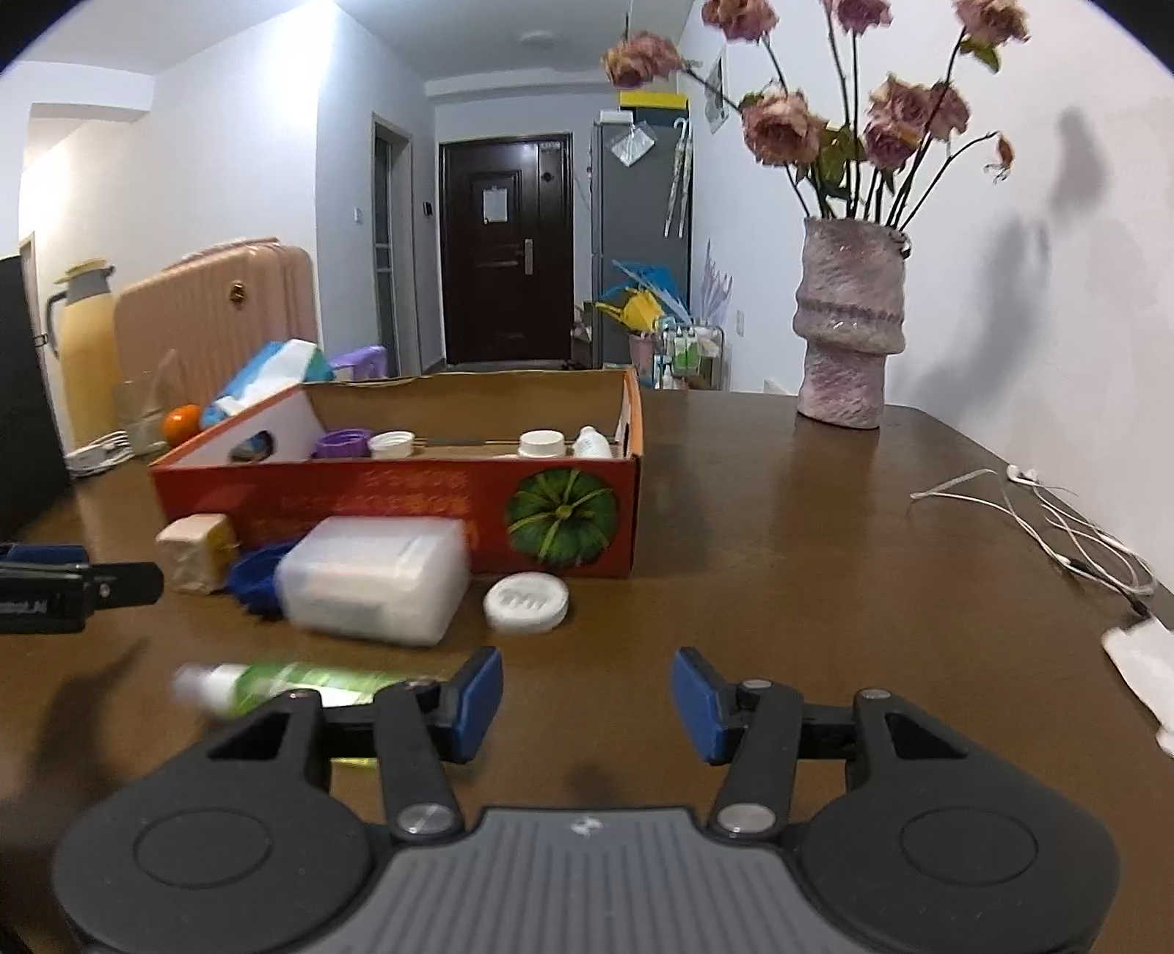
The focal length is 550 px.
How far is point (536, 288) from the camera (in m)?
4.538
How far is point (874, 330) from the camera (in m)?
0.509
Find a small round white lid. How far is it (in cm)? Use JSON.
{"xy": [527, 601], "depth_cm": 26.6}
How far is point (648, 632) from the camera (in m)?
0.262
